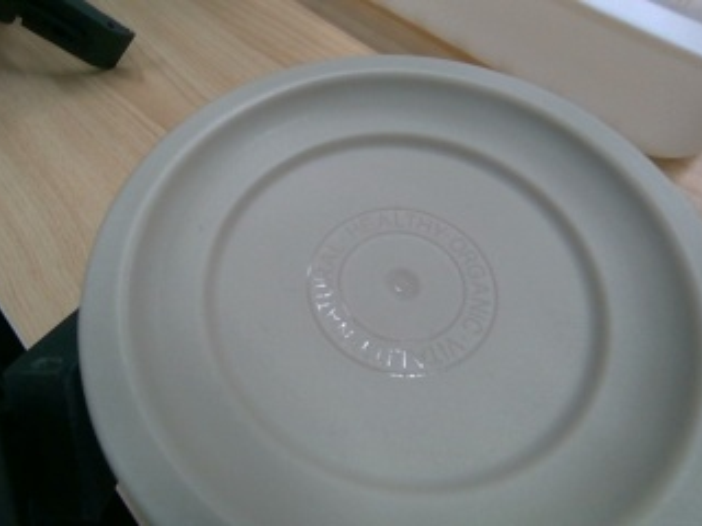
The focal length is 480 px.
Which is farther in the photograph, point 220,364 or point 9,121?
point 9,121

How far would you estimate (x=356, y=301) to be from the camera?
7.5 centimetres

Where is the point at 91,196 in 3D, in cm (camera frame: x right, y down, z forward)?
(-10.2, -2.6, 18.2)

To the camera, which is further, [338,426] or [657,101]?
[657,101]

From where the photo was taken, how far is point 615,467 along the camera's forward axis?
0.062 meters

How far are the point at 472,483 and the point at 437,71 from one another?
0.069m

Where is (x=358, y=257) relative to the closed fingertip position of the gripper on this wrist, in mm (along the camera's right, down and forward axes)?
(-3, -7, -34)

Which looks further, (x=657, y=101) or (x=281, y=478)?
(x=657, y=101)

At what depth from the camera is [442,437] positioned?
2.58 inches

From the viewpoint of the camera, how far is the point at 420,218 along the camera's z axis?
3.24 inches

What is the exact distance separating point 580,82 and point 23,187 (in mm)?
225

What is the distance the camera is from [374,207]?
0.083 m

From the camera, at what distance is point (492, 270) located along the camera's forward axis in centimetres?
7.9

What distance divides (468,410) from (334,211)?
0.125 ft

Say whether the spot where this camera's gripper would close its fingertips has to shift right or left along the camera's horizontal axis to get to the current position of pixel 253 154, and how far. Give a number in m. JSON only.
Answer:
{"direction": "left", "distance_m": 0.022}

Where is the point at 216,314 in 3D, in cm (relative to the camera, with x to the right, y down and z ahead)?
(-2.0, 0.8, 7.2)

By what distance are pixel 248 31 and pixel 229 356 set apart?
22.2 cm

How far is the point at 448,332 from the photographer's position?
0.074 metres

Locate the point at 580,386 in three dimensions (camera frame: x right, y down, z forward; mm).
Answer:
(33, 18, 70)

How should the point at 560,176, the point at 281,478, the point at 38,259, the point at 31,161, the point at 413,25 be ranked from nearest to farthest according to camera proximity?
the point at 281,478, the point at 560,176, the point at 38,259, the point at 31,161, the point at 413,25

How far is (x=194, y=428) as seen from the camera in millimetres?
61

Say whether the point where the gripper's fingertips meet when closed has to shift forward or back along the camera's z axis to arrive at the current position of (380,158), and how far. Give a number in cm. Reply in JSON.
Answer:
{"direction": "back", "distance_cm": 2.6}

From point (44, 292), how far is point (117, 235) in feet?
0.372

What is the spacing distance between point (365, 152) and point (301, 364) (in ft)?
0.133

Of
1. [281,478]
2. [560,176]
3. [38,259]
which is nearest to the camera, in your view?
[281,478]

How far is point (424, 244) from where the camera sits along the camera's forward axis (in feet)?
0.263

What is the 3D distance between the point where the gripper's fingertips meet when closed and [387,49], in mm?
169
